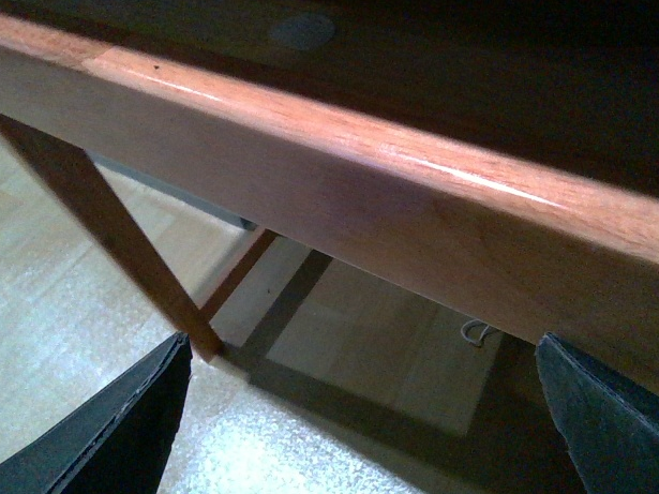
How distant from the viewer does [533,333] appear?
0.105 m

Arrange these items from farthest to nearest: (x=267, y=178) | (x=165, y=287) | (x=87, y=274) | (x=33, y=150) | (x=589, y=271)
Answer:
(x=87, y=274) > (x=165, y=287) > (x=33, y=150) > (x=267, y=178) > (x=589, y=271)

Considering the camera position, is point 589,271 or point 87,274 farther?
point 87,274

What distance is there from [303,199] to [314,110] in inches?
0.96

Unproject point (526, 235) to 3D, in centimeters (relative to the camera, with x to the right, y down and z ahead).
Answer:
(3.7, -0.2, 8.0)

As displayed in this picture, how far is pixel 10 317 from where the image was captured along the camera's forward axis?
0.994 meters

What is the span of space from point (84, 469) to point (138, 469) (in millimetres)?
17

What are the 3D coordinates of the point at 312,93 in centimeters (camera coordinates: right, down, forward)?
(-0.4, -3.4, 9.6)

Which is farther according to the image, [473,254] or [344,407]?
[344,407]

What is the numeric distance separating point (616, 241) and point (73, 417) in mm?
96

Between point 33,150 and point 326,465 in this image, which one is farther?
point 326,465

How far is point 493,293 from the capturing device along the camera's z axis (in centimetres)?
9.9

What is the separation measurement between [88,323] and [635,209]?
108.1 centimetres

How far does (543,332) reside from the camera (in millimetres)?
102

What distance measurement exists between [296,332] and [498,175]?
786 millimetres

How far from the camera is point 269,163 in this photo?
0.104 m

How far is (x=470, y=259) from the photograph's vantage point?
94 millimetres

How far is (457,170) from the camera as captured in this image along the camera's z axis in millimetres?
80

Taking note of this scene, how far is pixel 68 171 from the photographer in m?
0.437

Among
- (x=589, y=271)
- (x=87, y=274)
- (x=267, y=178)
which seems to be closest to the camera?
(x=589, y=271)

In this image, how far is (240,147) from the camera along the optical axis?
0.105 metres

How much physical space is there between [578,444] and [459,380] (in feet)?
2.331

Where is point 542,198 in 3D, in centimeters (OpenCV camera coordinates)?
(3.8, -0.9, 7.6)
